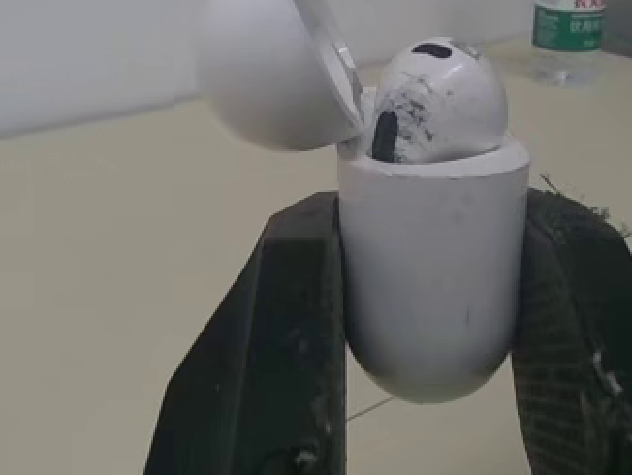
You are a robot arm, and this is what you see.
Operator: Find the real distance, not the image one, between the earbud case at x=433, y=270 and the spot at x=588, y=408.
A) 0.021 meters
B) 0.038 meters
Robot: A
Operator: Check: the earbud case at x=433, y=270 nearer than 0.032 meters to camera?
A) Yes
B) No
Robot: B
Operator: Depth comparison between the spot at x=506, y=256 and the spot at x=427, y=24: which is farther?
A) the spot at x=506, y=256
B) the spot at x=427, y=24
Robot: B
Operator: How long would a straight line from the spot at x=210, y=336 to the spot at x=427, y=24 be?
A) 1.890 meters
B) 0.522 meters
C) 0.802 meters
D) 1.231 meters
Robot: C
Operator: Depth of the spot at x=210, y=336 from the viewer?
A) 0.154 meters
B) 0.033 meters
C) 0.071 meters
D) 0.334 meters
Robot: C
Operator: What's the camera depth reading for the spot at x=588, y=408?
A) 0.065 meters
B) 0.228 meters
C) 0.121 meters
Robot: A
